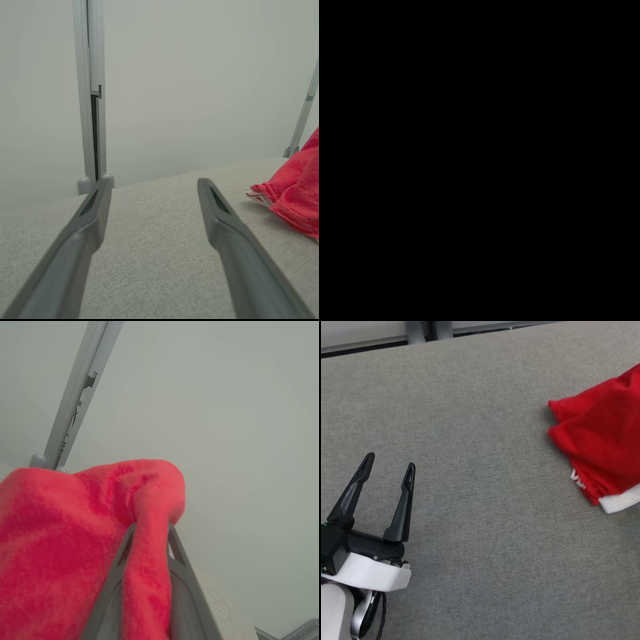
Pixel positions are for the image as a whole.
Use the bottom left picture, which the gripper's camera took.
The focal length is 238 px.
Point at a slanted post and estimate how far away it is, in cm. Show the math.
Location: (78, 395)
Edges: (66, 385), (92, 396)
Size in the image = sqrt((92 - 66)^2 + (396 - 385)^2) = 28 px
Physical size: about 6.8 cm
Depth = focal length * physical size / size in the image = 238 * 6.8 / 28 = 57.8 cm
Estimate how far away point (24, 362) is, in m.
0.552
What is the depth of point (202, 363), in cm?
50.8
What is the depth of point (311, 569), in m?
0.680
